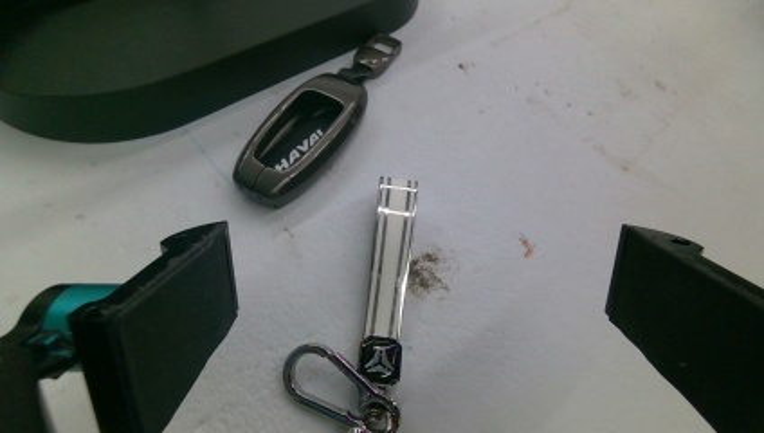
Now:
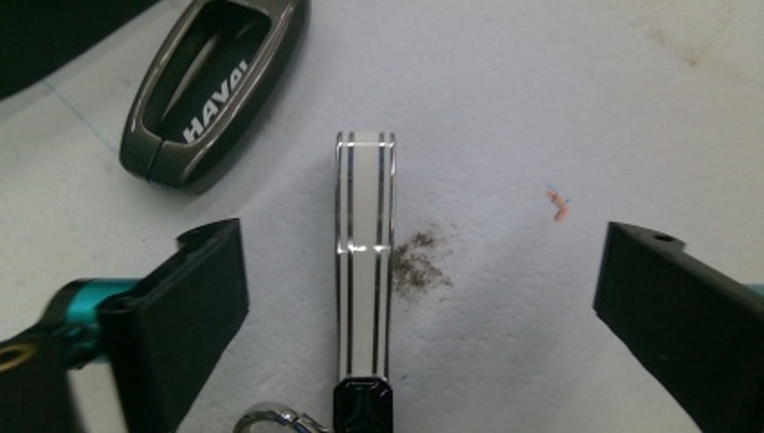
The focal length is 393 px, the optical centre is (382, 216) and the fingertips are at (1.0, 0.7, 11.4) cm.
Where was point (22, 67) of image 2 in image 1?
[175, 116]
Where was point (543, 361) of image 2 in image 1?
[511, 350]
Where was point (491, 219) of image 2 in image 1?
[479, 250]
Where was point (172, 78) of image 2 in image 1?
[272, 133]
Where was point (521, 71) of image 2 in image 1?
[505, 159]
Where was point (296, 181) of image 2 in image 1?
[344, 208]
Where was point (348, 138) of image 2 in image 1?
[387, 181]
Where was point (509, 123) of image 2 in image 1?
[494, 191]
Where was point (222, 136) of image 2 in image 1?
[303, 170]
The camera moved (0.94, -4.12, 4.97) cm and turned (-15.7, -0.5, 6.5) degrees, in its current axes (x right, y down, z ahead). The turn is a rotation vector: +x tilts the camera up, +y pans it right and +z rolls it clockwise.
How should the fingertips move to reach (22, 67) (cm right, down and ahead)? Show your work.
In image 1: (175, 116)
Lens distortion: small
With the camera's turn undone = (175, 116) rotated by (15.7, 0.5, -6.5) degrees = (140, 19)
Disparity in x = 140 - 22 = 118 px
Pixels from centre = 140 - 382 = -242 px
Depth = (focal length * move right - pixels from centre * move ahead) / disparity = (393 * 0.94 - (-242) * 4.97) / 118 = (369.42 - (-1202.74)) / 118 = 1572.16 / 118 = 13.3 cm
Right of the camera = (x - centre x) * depth / focal length = (22 - 382) * 13.3 / 393 = -12.2 cm
Down from the camera = (y - centre y) * depth / focal length = (67 - 216) * 13.3 / 393 = -5.0 cm
Offset = (right, down, depth) - fingertips = (-12.2, -5.0, 13.3) - (1.0, 0.7, 11.4) = (-13.2, -5.7, 1.9) cm
If I closed now, would that point be between the fingertips? no
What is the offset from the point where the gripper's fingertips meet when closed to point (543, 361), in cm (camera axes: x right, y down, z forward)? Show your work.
In image 1: (511, 350)
Lens distortion: small
With the camera's turn undone = (511, 350) rotated by (15.7, 0.5, -6.5) degrees = (516, 223)
Disparity in y = 223 - 361 = -138 px
Pixels from centre = 223 - 216 = 7 px
Depth = (focal length * move down - pixels from centre * move ahead) / disparity = (393 * (-4.12) - 7 * 4.97) / (-138) = (-1619.16 - 34.79) / (-138) = -1653.95 / (-138) = 12.0 cm
Right of the camera = (x - centre x) * depth / focal length = (543 - 382) * 12.0 / 393 = 4.9 cm
Down from the camera = (y - centre y) * depth / focal length = (361 - 216) * 12.0 / 393 = 4.4 cm
Offset = (right, down, depth) - fingertips = (4.9, 4.4, 12.0) - (1.0, 0.7, 11.4) = (3.9, 3.7, 0.6) cm
If I closed now, would that point be between the fingertips? no
